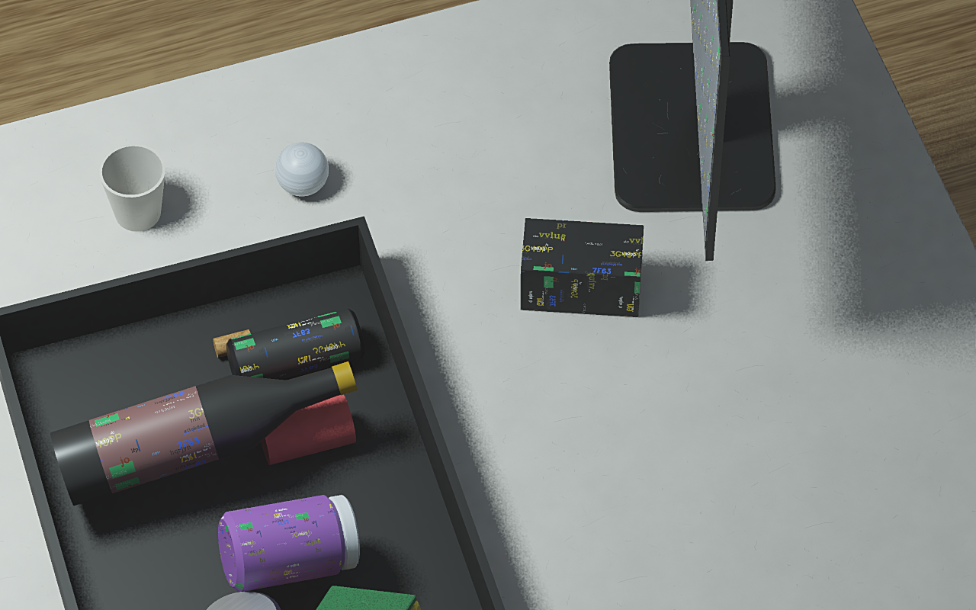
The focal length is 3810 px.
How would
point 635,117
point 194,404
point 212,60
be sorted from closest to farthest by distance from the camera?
point 194,404, point 635,117, point 212,60

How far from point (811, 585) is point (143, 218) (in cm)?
80.1

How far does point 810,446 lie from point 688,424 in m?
0.124

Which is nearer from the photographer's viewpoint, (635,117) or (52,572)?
(52,572)

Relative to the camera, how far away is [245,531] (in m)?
3.655

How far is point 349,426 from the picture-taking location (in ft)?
12.484

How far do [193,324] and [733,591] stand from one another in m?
0.629

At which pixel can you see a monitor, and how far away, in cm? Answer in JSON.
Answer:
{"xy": [688, 123], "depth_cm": 405.9}

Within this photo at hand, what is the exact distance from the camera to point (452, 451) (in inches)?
151.18

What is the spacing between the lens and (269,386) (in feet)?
12.314

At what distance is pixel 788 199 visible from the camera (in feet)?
13.172

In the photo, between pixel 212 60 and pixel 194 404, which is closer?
pixel 194 404

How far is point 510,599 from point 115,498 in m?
0.411

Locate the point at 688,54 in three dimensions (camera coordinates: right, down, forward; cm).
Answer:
(21.7, -27.0, 411.1)

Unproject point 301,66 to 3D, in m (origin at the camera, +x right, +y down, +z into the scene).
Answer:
(-0.201, -0.257, 4.116)

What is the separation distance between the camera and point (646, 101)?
407.5cm

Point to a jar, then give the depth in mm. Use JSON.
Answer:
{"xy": [288, 542], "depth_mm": 3661}

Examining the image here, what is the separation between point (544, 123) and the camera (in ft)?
13.358

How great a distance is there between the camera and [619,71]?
409.8 cm
